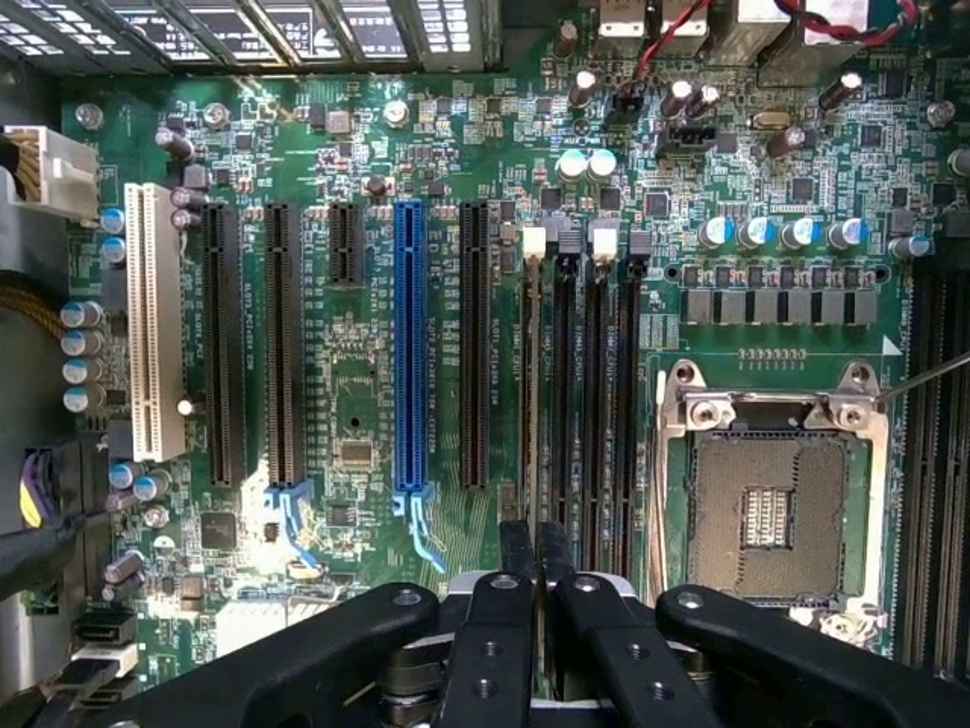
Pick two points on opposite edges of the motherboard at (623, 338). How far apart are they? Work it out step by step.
Actual size ~ 26.3 cm
Edge pixels: (100, 360), (910, 327)
Size in the image = sqrt((910 - 100)**2 + (360 - 327)**2) = 811 px
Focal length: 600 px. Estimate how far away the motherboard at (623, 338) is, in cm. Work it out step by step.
Depth = focal length * actual size / size in the image = 600 * 26.3 / 811 = 19.5 cm
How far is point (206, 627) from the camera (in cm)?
20.1
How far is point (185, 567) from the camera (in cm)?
20.1
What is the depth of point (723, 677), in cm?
9.7
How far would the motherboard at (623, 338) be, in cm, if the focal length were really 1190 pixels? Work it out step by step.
Depth = focal length * actual size / size in the image = 1190 * 26.3 / 811 = 38.6 cm
